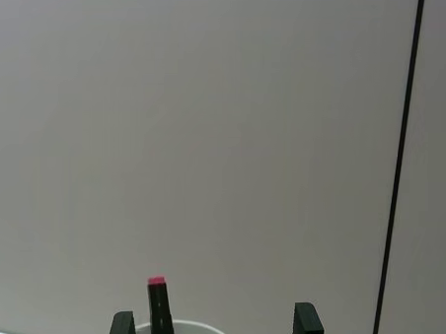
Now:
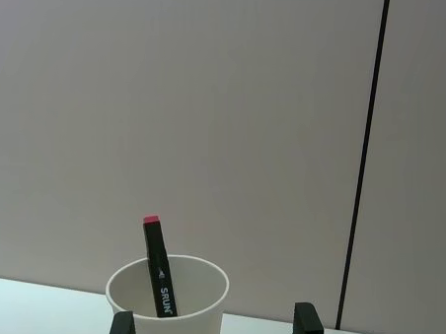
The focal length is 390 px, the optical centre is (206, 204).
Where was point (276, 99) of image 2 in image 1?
[297, 154]
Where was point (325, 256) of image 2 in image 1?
[350, 327]
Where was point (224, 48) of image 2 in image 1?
[242, 101]
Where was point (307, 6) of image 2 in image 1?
[330, 60]
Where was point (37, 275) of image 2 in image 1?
[37, 330]
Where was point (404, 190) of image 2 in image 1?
[439, 256]
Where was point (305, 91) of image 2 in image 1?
[328, 146]
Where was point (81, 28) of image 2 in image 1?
[98, 79]
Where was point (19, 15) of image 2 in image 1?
[38, 66]
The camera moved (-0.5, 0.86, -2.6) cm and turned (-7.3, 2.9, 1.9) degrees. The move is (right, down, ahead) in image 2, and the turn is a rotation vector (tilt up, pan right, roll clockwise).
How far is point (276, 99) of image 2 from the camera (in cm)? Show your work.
Match in image 1: (297, 154)
Lens distortion: small
Corrected for the turn = (297, 154) rotated by (7.3, -2.9, -1.9) degrees = (276, 100)
Disparity in y = 100 - 99 = 1 px, too small to triangulate
Depth ~ 35.1 cm
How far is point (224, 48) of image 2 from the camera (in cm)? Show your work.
Match in image 1: (242, 101)
Lens distortion: small
Corrected for the turn = (242, 101) rotated by (7.3, -2.9, -1.9) degrees = (219, 45)
Disparity in x = 219 - 224 = -5 px, too small to triangulate
Depth ~ 34.4 cm
